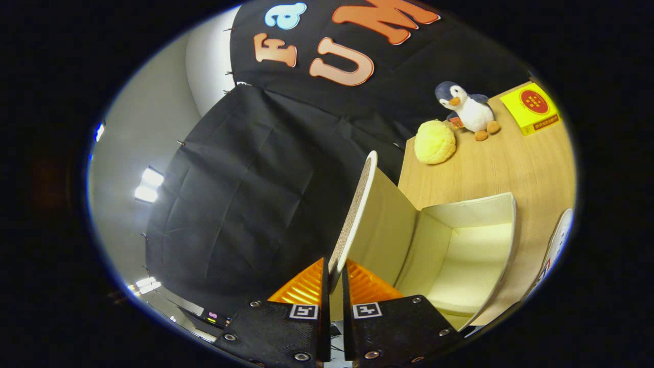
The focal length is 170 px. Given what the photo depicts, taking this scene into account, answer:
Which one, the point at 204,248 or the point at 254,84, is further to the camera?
the point at 254,84

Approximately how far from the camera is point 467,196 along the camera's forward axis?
0.358 metres

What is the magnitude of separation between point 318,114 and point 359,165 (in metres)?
0.466

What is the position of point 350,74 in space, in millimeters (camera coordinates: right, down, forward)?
(90, -660, 633)

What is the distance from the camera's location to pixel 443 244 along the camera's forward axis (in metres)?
0.311

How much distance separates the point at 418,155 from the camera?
526mm

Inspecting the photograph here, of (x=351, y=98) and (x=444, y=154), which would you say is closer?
(x=444, y=154)

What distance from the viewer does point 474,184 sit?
1.127 ft

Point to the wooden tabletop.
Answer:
[510,164]

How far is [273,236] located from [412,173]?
0.795 metres

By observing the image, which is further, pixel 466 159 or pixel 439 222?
pixel 466 159

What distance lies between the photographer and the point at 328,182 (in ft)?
3.286

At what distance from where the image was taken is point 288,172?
0.951 meters

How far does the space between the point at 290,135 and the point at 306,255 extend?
0.833m

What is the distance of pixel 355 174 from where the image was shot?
3.409ft

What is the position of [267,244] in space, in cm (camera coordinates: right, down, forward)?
(-36.3, 34.1, 84.6)

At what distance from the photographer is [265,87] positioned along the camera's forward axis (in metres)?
0.946

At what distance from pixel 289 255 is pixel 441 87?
1101mm
